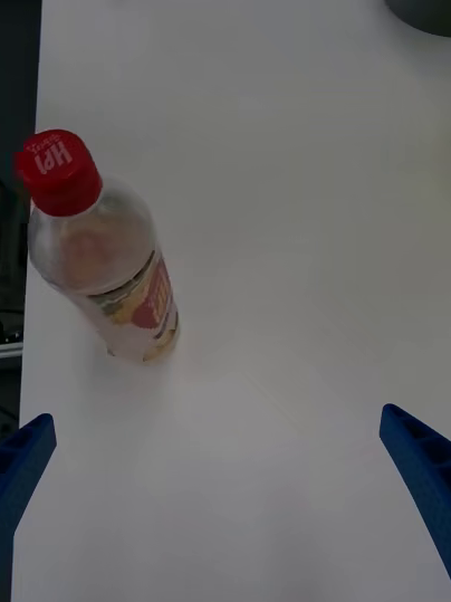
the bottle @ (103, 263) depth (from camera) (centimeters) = 21
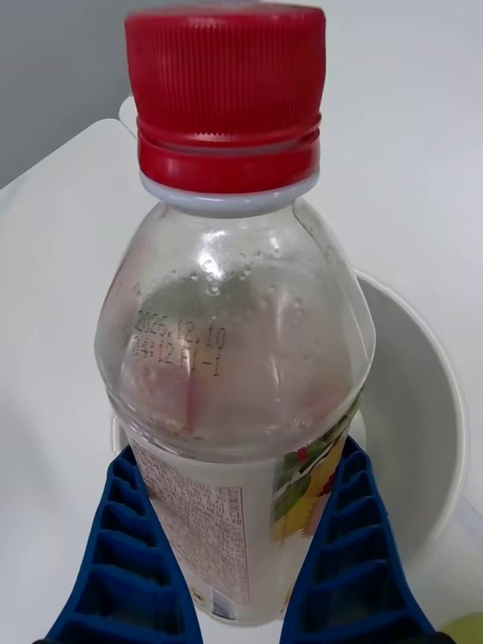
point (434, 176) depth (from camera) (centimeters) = 52
